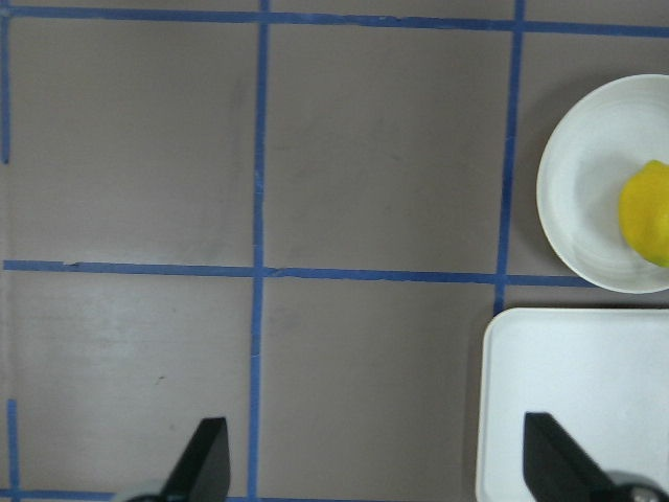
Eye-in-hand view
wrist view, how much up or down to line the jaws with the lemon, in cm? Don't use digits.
Up: eight centimetres.

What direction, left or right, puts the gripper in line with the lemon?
Right.

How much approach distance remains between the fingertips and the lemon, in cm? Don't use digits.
Twenty-seven centimetres.

